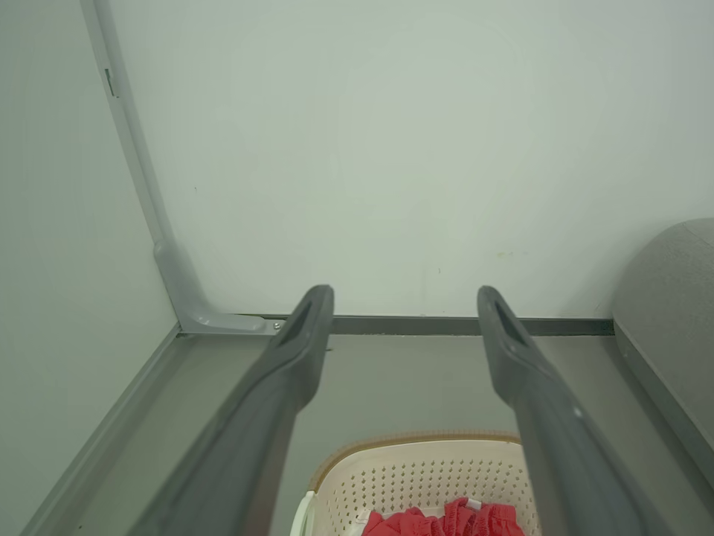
Query: Report the depth value at the spot at pixel x=576, y=299. Answer in cm. Round it. Leave out the unit.
Result: 69
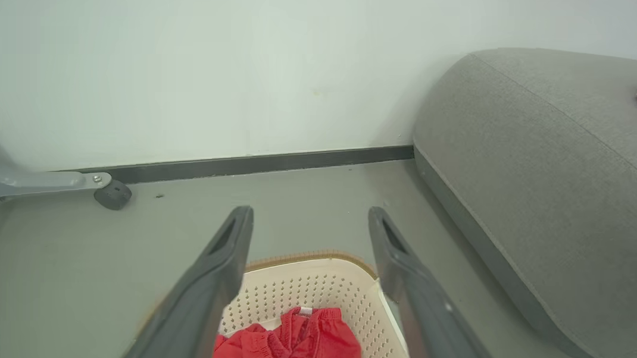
Query: Report the depth value at the spot at pixel x=328, y=31. Answer in cm. Round it. Leave out the unit.
Result: 53
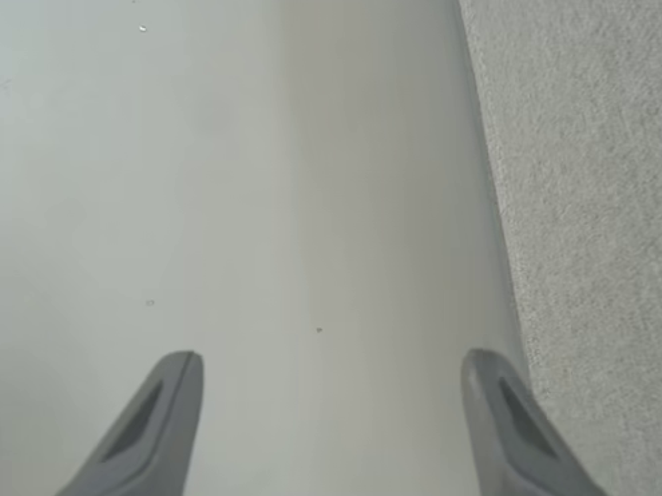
Query: Report the depth value at the spot at pixel x=96, y=412. Answer in cm. Round it. Leave out the unit.
Result: 33
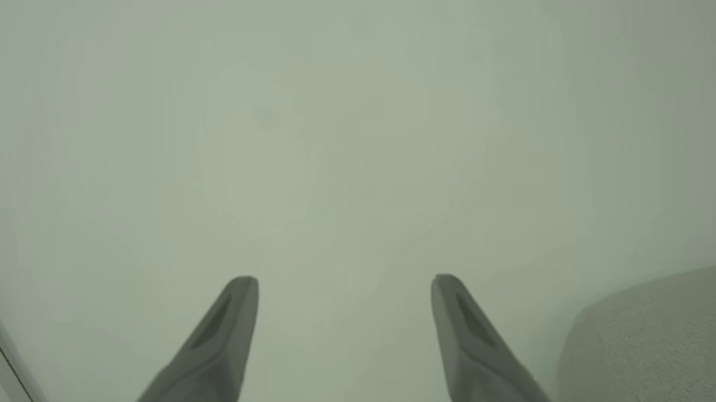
Query: Report the depth value at the spot at pixel x=428, y=367. Answer in cm. Round it. Leave out the unit.
Result: 58
